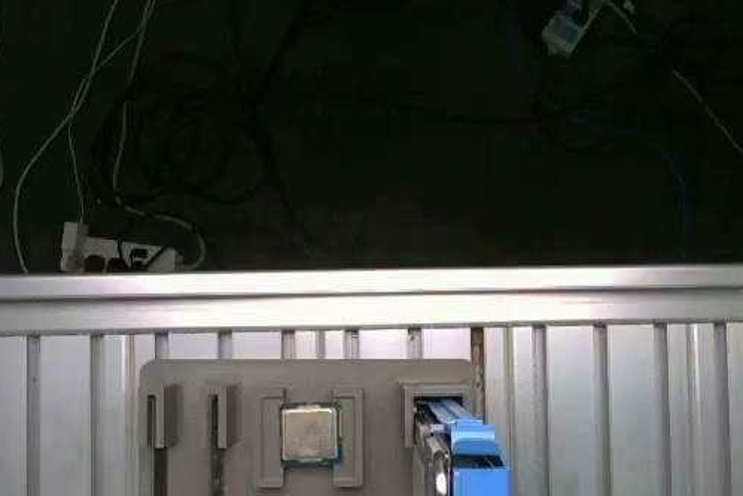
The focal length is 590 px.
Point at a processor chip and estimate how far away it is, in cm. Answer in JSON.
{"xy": [311, 440], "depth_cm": 34.9}
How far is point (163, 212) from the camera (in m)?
1.202
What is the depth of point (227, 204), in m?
1.204
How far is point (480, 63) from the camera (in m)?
1.223
